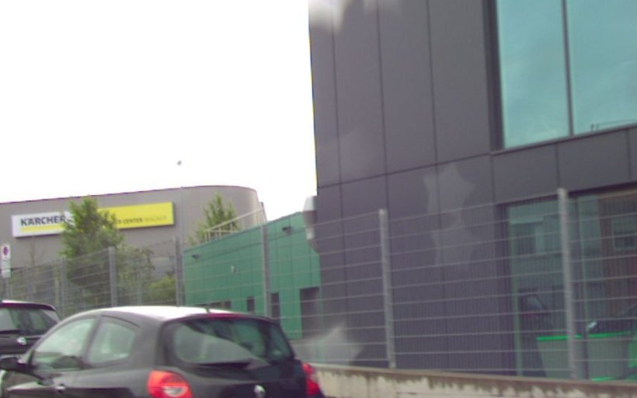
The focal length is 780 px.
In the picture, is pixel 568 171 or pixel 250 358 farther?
pixel 568 171

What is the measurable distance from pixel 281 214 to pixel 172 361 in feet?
64.9

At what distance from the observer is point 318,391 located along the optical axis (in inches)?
245

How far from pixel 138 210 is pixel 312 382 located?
50798 mm

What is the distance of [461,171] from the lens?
1349 cm

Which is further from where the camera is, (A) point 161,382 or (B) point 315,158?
(B) point 315,158

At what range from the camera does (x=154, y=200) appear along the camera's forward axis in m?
55.6

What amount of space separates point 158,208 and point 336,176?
41.4 m

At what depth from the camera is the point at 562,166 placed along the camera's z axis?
12154 millimetres

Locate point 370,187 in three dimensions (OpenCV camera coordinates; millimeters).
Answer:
(1031, -203, 14798)

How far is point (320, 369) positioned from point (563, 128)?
7.53 metres

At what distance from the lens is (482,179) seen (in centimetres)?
1313

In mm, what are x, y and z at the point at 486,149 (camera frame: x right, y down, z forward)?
(2893, -824, 13193)

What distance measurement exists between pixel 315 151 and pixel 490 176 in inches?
160

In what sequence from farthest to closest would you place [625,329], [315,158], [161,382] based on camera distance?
[315,158]
[625,329]
[161,382]

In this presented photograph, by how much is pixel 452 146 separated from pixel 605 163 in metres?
2.88

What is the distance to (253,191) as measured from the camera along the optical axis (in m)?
57.0

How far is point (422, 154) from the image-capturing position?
46.3 feet

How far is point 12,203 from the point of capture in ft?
191

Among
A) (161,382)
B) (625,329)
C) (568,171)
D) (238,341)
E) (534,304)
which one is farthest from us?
(568,171)

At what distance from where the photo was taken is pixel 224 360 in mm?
5787

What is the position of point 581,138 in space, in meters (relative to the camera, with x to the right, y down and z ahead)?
(4.14, -0.93, 11.96)

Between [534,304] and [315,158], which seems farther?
[315,158]
